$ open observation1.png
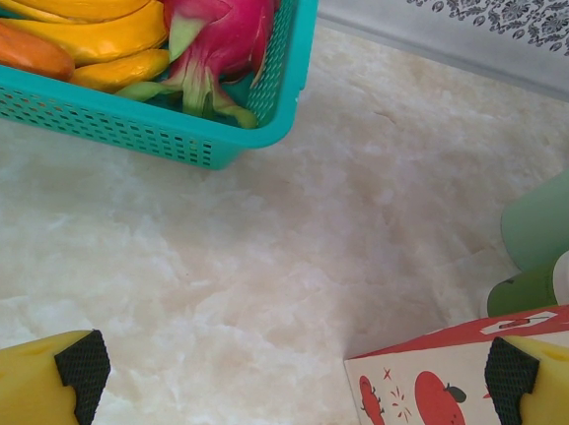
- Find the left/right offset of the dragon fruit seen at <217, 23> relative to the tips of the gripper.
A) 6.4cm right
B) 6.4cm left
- B) 6.4cm left
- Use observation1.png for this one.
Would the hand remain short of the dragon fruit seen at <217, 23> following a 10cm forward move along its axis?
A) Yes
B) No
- A) Yes
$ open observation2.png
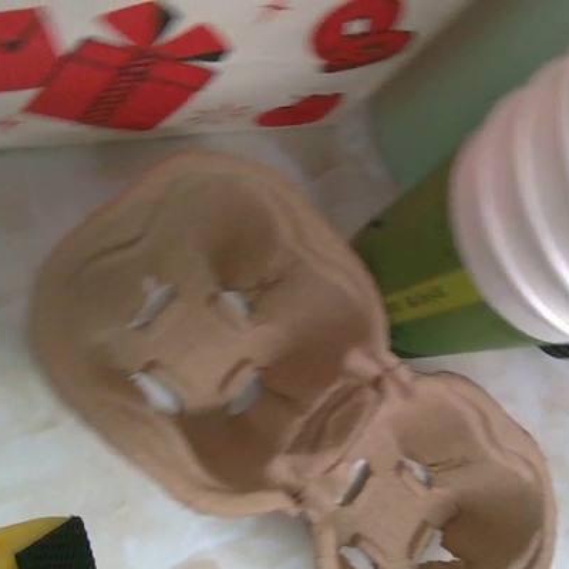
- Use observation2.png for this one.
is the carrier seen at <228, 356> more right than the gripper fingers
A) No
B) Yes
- A) No
